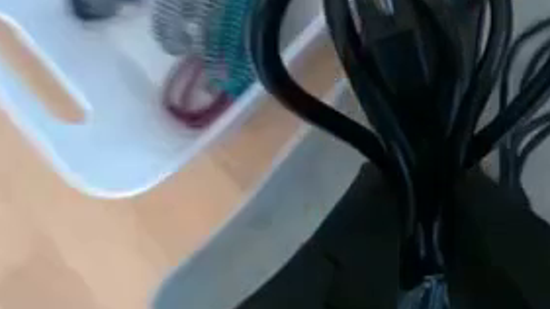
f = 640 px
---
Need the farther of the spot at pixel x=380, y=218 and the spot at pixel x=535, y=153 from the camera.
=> The spot at pixel x=535, y=153 is more distant.
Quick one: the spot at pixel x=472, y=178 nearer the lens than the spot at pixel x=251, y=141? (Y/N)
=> Y
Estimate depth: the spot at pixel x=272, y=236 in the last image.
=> I'd estimate 293 mm.
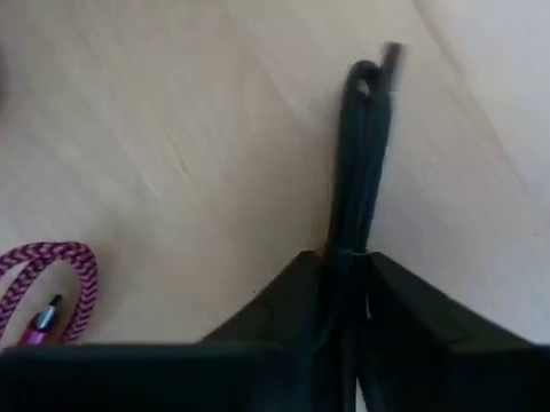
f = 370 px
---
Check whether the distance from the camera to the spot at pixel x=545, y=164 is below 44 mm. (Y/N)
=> N
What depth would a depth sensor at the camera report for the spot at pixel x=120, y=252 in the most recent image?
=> The camera is 112 mm from the spot at pixel x=120, y=252 in the most recent image.
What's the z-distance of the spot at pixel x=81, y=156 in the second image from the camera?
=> Close to 111 mm.
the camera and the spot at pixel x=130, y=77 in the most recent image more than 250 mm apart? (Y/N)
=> N
